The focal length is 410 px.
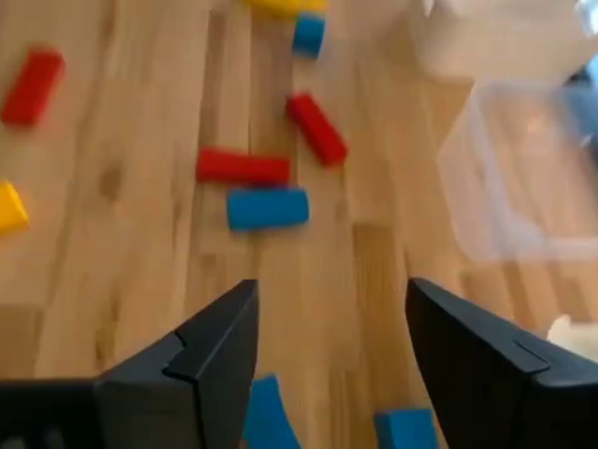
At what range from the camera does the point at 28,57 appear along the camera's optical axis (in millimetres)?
346

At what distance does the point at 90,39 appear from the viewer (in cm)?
38.3

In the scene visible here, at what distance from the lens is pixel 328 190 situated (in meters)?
0.35

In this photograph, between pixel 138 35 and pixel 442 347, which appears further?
pixel 138 35

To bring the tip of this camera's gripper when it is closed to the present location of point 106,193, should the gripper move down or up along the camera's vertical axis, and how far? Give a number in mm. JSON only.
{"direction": "up", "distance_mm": 43}

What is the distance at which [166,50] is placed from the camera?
39.2cm

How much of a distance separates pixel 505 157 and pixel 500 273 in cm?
12.9

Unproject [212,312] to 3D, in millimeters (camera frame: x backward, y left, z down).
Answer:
(-83, 18, 18)

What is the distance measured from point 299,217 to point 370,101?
168 millimetres

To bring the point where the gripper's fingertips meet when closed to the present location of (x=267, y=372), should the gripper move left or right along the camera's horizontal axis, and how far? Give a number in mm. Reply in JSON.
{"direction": "left", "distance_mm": 32}

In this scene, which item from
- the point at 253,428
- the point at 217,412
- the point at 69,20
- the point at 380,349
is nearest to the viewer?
the point at 217,412

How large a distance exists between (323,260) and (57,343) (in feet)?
0.65

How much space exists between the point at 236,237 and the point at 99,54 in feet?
0.74

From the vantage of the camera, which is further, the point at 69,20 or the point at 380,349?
the point at 69,20

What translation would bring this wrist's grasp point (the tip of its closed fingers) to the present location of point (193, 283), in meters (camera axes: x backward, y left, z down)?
(-0.191, 0.089, 0.025)

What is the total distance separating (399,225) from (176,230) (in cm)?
18.8

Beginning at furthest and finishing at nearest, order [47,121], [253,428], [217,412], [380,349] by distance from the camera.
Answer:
[47,121] → [380,349] → [253,428] → [217,412]

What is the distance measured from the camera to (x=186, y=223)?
0.32 metres

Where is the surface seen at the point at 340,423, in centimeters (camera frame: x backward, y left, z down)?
(-27.7, -2.9, 13.7)

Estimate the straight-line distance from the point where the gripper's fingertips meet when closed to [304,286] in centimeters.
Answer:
20.8

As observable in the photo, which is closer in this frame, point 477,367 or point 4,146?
point 477,367

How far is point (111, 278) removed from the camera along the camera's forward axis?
29.2cm

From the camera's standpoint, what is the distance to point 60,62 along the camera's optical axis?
35.5 cm

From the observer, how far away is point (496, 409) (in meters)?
0.07

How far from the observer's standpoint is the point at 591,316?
346 mm

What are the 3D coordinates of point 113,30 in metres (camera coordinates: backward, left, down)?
(-0.392, 0.182, -0.190)

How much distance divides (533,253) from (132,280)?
321 millimetres
